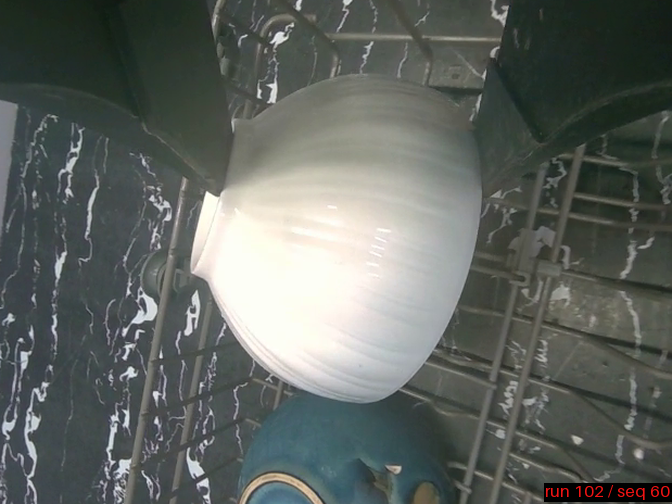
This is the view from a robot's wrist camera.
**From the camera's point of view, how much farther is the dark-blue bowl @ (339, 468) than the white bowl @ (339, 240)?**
Something like 106 millimeters.

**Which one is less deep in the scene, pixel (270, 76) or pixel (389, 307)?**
Pretty sure it's pixel (389, 307).

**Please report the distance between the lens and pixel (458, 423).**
Close to 264 millimeters.

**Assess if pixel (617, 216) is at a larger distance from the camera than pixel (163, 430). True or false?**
False.

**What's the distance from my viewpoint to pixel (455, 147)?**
Looks like 126 millimeters.

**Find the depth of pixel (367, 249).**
Looks like 117 millimeters.

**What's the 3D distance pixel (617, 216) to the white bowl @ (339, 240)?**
Straight line: 179 millimeters.

